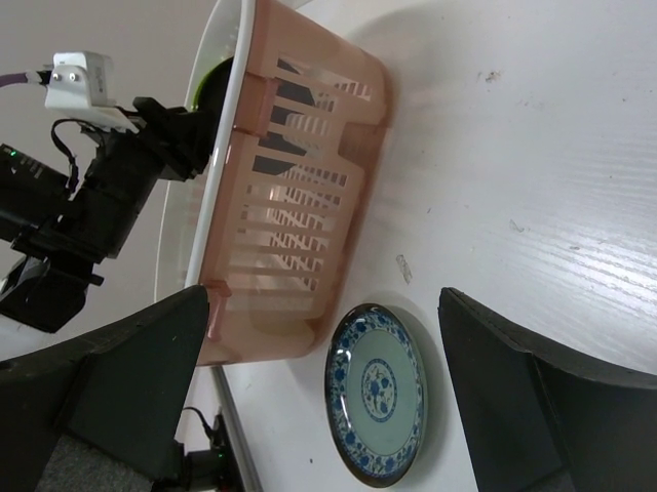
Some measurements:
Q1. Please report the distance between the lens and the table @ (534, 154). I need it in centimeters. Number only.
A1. 25.7

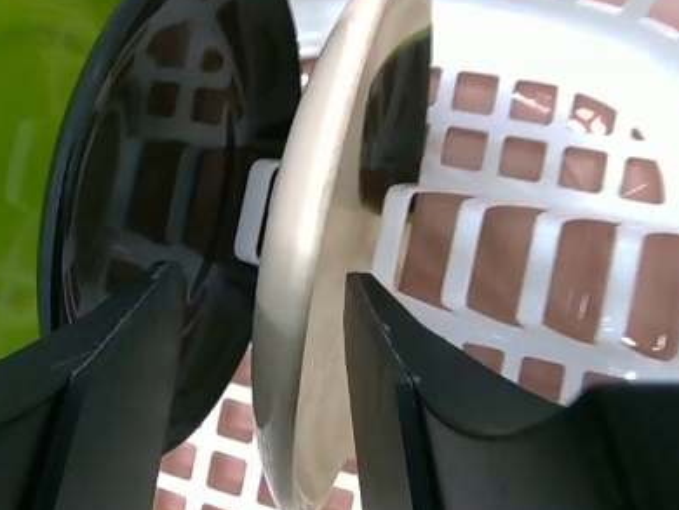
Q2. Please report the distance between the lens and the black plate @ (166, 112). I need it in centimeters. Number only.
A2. 16.6

